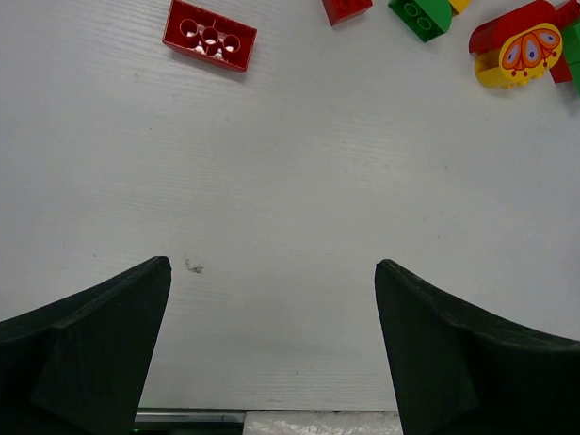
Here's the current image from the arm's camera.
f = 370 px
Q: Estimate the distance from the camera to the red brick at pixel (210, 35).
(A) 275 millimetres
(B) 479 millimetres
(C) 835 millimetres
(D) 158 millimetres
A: (A)
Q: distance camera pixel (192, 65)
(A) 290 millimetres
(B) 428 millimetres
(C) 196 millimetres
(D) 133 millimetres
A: (A)
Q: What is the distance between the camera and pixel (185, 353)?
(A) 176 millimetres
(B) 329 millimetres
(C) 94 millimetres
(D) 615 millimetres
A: (B)
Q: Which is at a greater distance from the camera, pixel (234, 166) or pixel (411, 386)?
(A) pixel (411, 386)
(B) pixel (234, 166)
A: (B)
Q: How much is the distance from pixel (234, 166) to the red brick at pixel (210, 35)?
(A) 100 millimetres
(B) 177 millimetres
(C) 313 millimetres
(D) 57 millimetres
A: (A)
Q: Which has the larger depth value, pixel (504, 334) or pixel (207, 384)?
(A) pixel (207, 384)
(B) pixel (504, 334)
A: (A)
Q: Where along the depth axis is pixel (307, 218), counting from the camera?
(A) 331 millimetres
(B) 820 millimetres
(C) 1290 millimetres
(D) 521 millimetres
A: (A)
